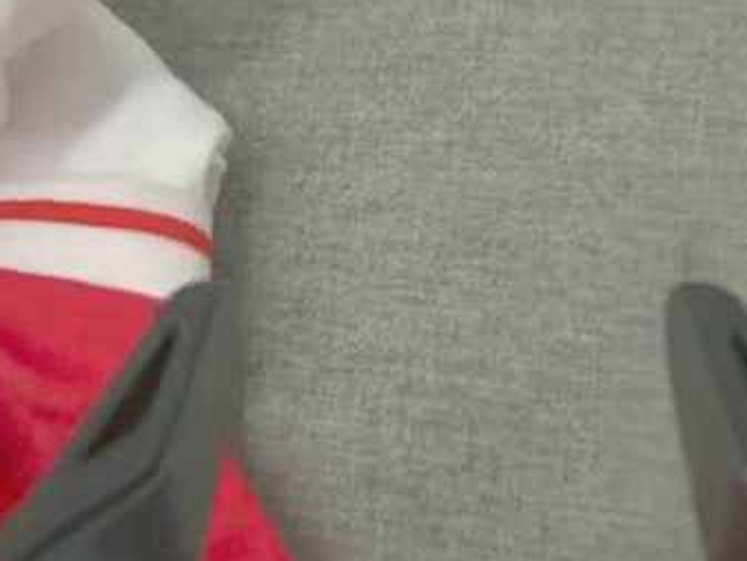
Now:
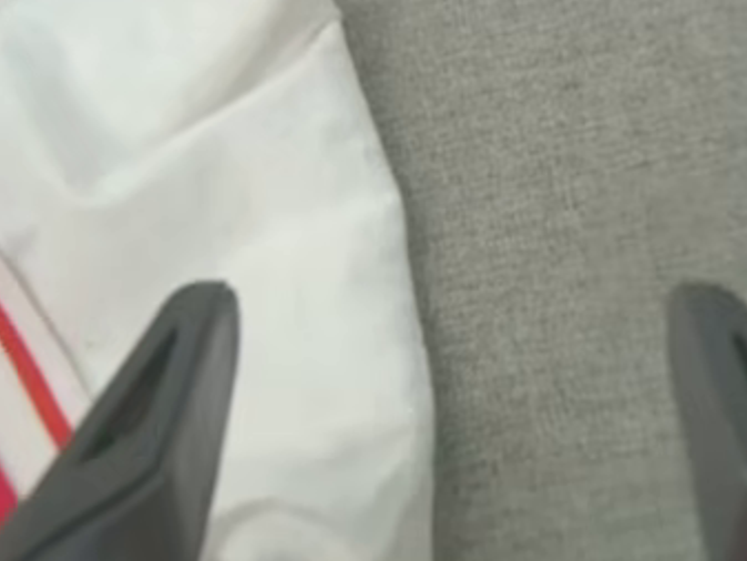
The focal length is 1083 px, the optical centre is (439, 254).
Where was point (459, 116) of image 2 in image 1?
out of view
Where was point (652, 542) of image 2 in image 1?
out of view
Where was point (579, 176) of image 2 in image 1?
out of view
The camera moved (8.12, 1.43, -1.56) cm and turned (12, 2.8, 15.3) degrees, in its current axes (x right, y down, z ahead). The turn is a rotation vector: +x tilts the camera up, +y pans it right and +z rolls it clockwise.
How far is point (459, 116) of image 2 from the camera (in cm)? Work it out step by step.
Match in image 1: out of view, so can't triangulate
Estimated depth ≈ 19.3 cm
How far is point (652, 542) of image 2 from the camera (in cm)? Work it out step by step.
Match in image 1: out of view, so can't triangulate
Estimated depth ≈ 14.9 cm
